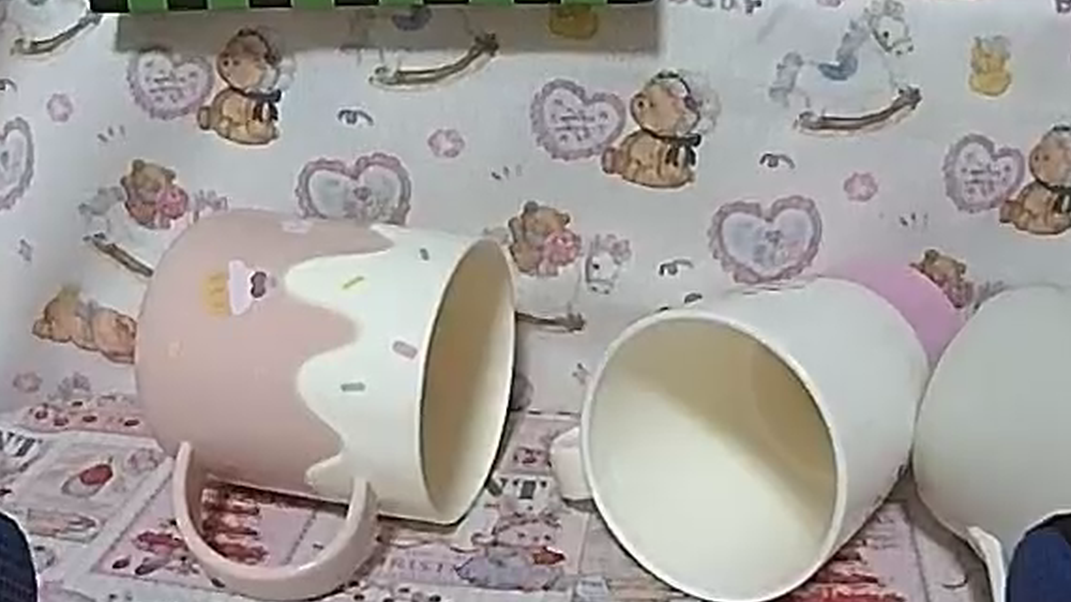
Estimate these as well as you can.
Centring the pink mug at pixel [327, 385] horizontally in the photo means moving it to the right.
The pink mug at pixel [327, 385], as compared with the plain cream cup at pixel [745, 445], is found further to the left in the image.
